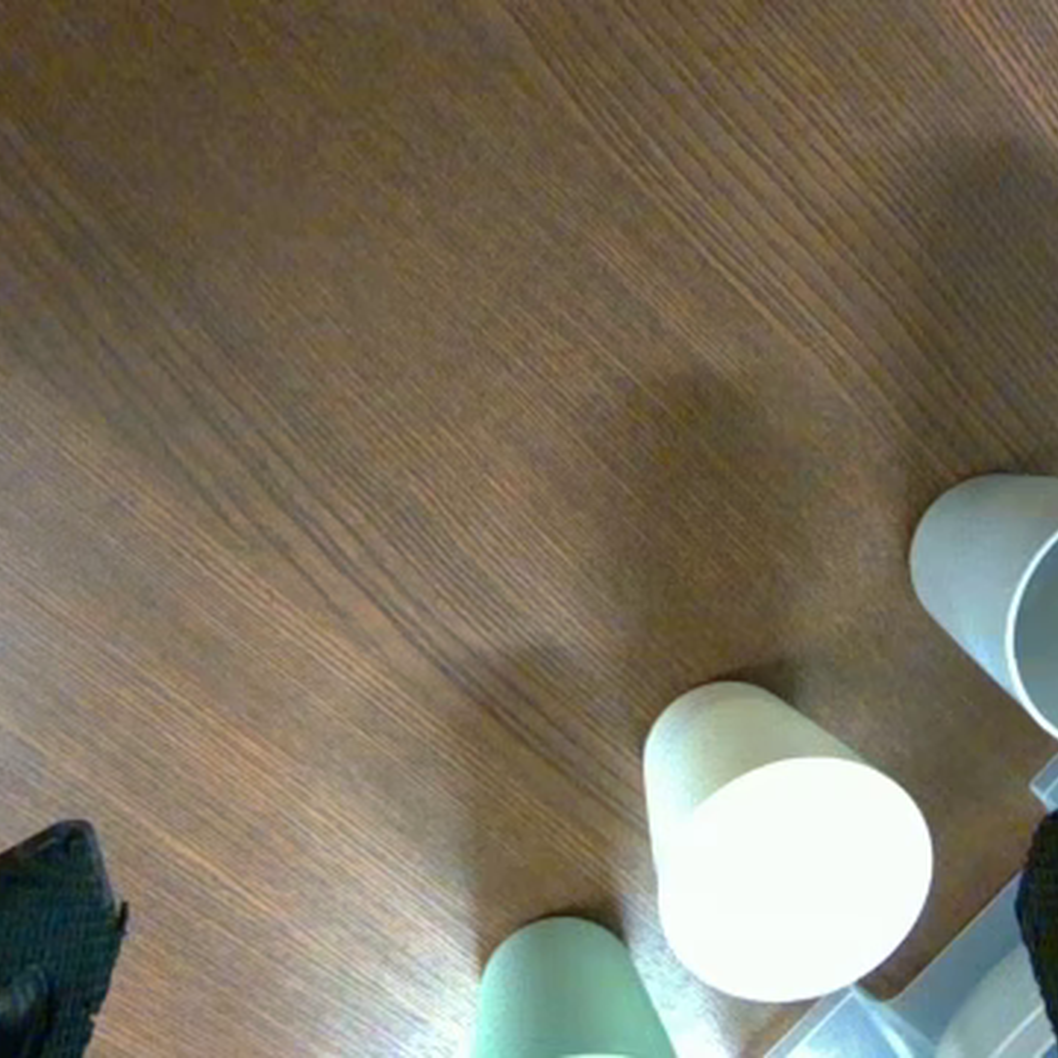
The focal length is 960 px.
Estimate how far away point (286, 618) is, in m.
0.32
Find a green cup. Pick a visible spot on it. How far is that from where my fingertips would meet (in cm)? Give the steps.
Where the fingertips would meet: pixel (569, 869), depth ≈ 9.5 cm
Green cup: pixel (565, 1009), depth ≈ 29.2 cm
Forward = object depth − fingertip depth = 29.2 − 9.5 = 19.7 cm
Right of the fingertips ≈ -0.3 cm
Down from the fingertips ≈ 11.3 cm
Distance = √(forward² + right² + down²) = √(19.7² + (-0.3)² + 11.3²) = 22.7 cm
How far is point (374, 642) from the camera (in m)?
0.32
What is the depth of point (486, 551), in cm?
32.0
